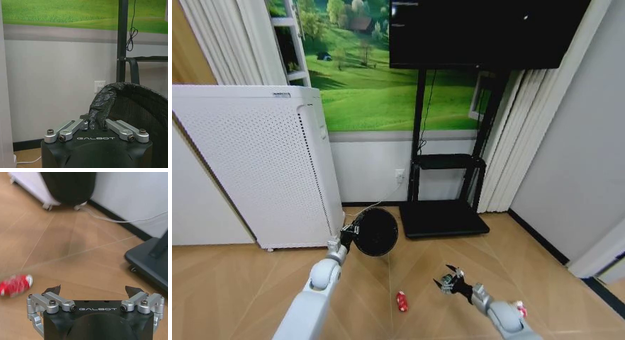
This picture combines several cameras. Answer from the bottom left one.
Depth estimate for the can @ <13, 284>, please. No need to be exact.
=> 38 centimeters
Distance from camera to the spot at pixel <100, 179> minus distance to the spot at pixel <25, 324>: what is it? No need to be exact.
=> 73 centimeters
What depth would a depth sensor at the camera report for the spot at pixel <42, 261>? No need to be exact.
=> 54 centimeters
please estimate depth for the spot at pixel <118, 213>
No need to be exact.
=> 103 centimeters
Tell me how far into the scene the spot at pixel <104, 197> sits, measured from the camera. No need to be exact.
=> 108 centimeters
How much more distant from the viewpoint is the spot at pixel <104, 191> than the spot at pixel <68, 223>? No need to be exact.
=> 21 centimeters
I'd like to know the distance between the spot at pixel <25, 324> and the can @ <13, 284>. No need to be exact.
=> 11 centimeters
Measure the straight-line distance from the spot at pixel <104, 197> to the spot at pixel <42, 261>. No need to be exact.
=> 79 centimeters
